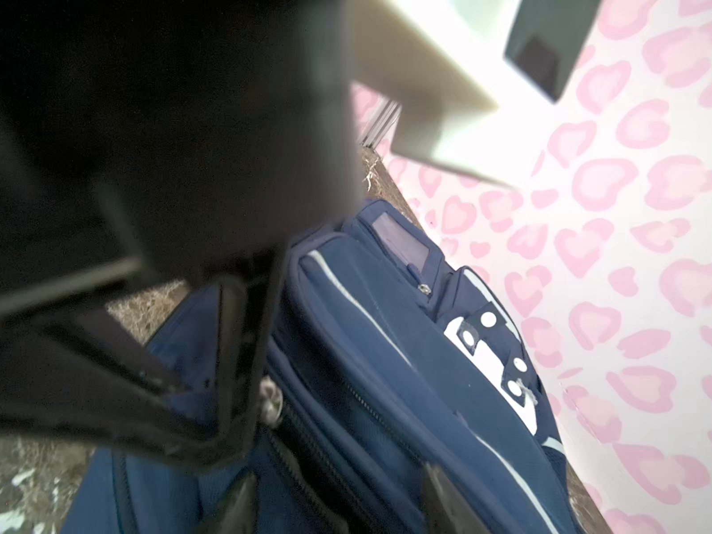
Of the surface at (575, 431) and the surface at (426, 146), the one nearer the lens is the surface at (426, 146).
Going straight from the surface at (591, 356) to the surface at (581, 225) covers eighteen centimetres.
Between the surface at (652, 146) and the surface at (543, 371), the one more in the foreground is the surface at (652, 146).
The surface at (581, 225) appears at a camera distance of forty-seven centimetres.
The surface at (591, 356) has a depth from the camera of forty-seven centimetres.
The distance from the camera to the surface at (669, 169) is forty-one centimetres.
